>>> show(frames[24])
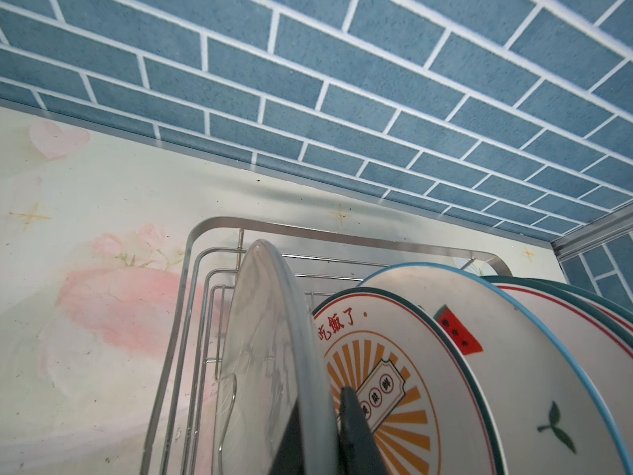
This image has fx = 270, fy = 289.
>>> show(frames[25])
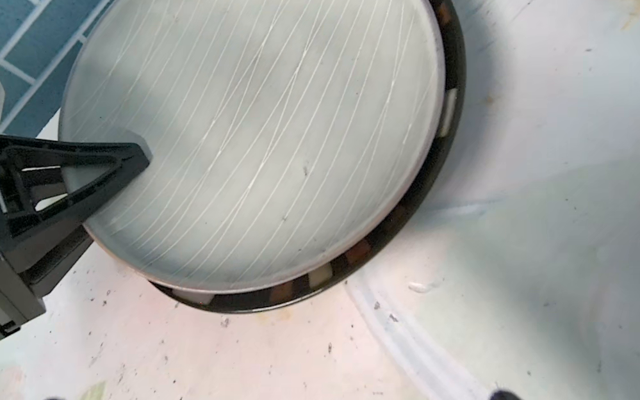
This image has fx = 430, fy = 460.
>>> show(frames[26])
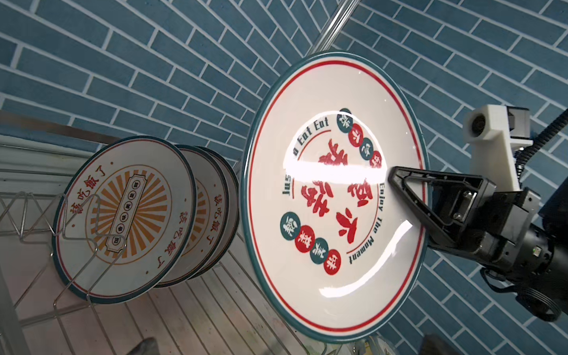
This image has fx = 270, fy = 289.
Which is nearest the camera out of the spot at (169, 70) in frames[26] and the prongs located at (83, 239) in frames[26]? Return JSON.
{"estimate": "prongs located at (83, 239) in frames[26]"}
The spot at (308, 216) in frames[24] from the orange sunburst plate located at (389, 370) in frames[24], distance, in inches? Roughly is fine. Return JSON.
{"estimate_in": 9}
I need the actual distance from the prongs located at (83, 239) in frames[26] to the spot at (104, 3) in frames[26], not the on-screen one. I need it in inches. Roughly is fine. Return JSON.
{"estimate_in": 14}
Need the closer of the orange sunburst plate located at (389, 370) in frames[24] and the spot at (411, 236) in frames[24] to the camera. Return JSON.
{"estimate": "orange sunburst plate located at (389, 370) in frames[24]"}
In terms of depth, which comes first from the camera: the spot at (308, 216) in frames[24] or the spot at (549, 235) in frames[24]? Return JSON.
{"estimate": "spot at (308, 216) in frames[24]"}
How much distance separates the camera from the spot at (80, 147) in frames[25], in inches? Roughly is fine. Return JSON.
{"estimate_in": 8}
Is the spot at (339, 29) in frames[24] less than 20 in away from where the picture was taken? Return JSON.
{"estimate": true}
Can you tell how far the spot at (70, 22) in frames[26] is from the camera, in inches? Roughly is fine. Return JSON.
{"estimate_in": 17}
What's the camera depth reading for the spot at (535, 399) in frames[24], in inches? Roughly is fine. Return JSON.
{"estimate_in": 5}
